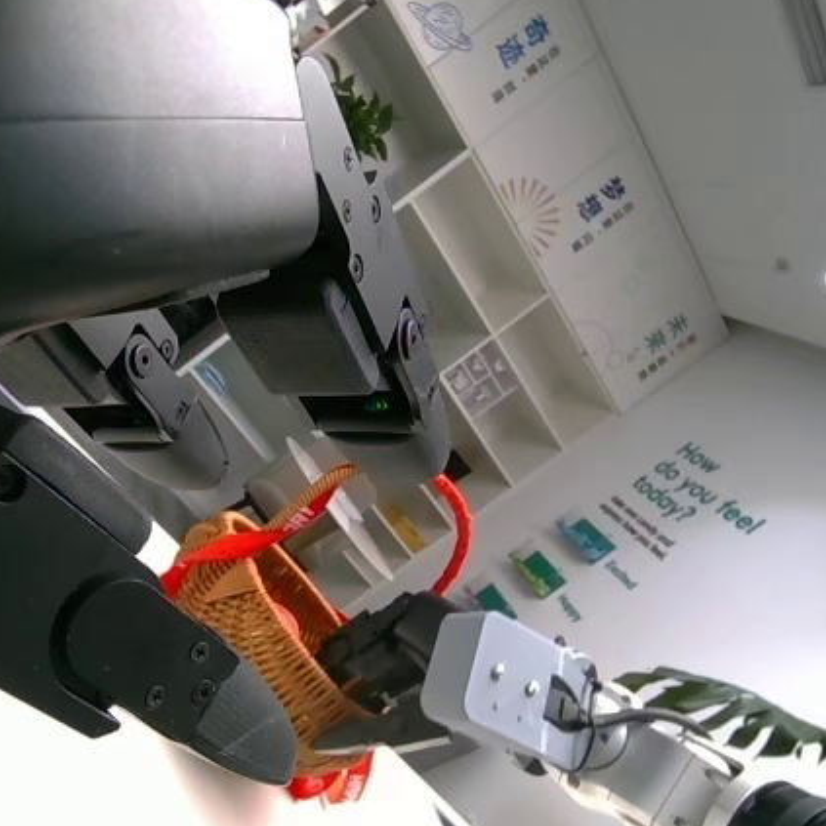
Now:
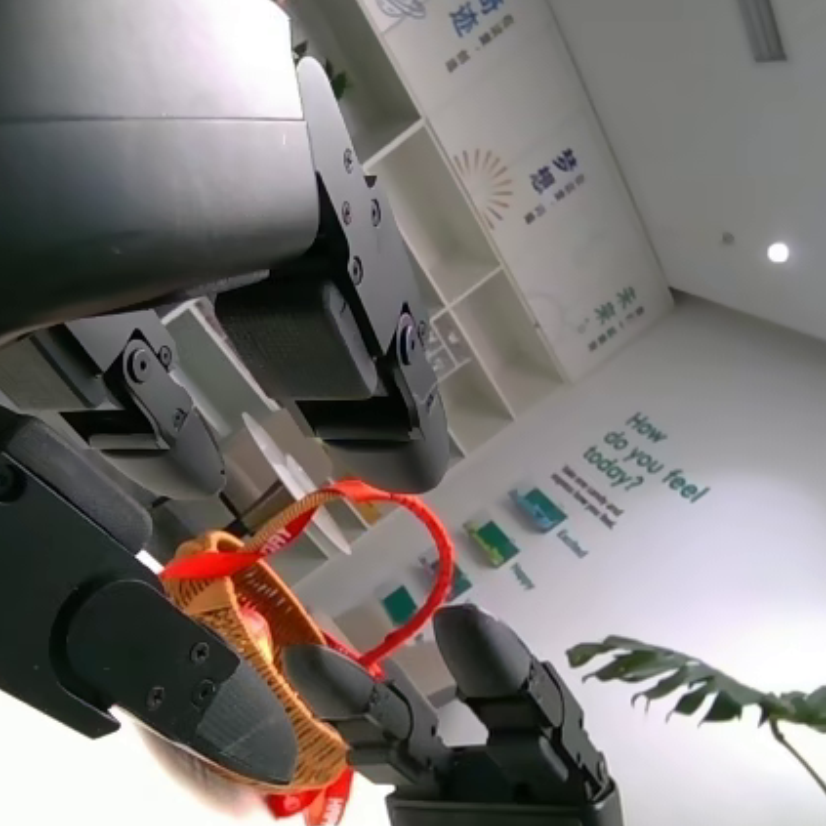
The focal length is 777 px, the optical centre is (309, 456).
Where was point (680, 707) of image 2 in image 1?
[733, 741]
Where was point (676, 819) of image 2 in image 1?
out of view
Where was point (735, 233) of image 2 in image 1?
[790, 259]
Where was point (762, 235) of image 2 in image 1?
[818, 260]
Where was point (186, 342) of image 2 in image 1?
[233, 372]
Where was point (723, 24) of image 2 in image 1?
[774, 49]
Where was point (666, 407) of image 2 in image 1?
[720, 435]
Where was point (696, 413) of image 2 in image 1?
[751, 442]
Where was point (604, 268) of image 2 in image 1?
[654, 296]
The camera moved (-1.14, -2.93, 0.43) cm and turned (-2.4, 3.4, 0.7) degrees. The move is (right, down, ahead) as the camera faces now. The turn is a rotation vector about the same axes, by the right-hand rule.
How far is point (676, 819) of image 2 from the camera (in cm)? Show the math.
In image 1: out of view, so can't triangulate
Estimated depth ≈ 248.5 cm
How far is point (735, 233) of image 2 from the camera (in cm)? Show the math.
In image 1: (790, 259)
Lens distortion: small
Without the rotation = (790, 259) rotated by (2.4, -3.4, -0.7) degrees = (731, 226)
Disparity in y = 226 - 233 = -7 px, too small to triangulate
Estimated depth ≈ 333.7 cm
